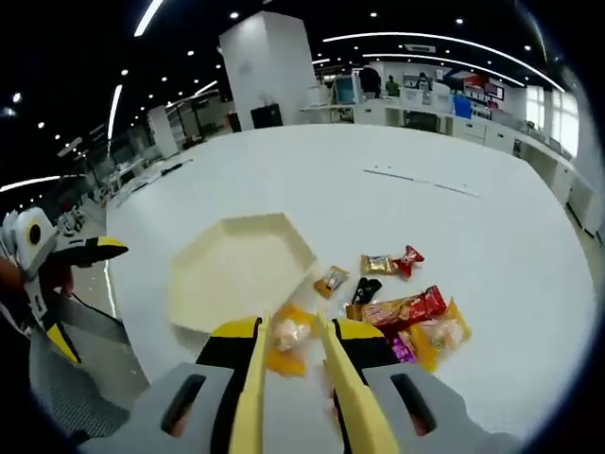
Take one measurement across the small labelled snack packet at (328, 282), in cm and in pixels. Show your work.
Actual size ≈ 3.9 cm
Edge pixels: (319, 293), (341, 269)
Size in the image = √((341 - 319)² + (293 - 269)²) = 33 px
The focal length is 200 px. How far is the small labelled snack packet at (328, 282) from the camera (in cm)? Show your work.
Distance from the camera = focal length · actual size / size in the image = 200 · 3.9 / 33 = 23.6 cm
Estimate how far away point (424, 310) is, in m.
0.15
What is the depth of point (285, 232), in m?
0.30
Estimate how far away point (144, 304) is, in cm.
24.3
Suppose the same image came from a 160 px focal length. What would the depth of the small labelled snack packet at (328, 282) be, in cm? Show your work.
Distance from the camera = focal length · actual size / size in the image = 160 · 3.9 / 33 = 18.9 cm
